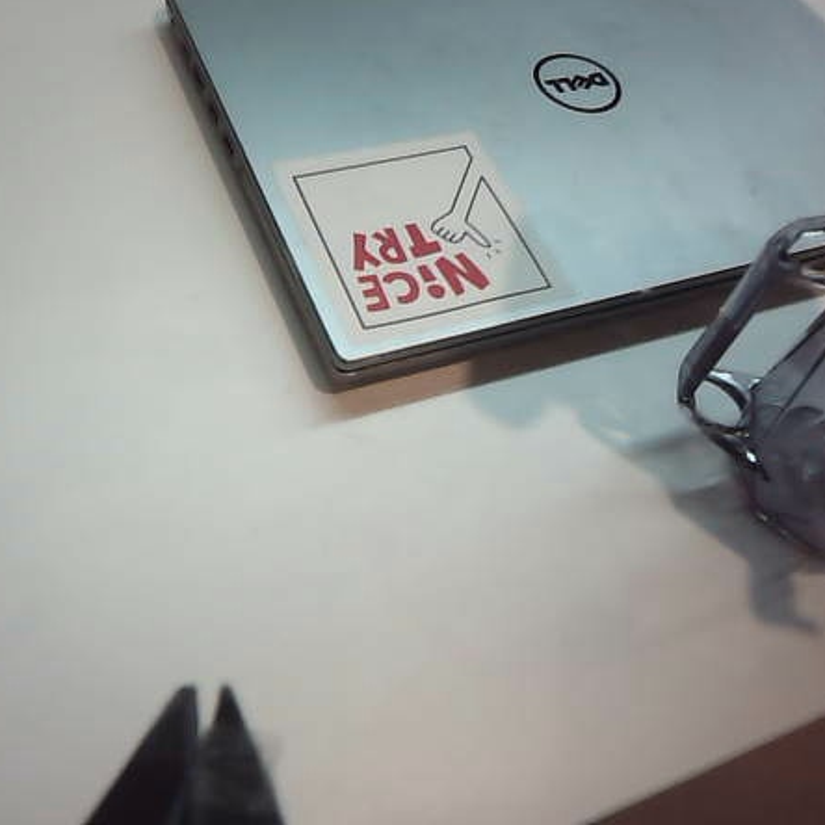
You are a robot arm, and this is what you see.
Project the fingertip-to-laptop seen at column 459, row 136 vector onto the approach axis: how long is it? 29.5 cm
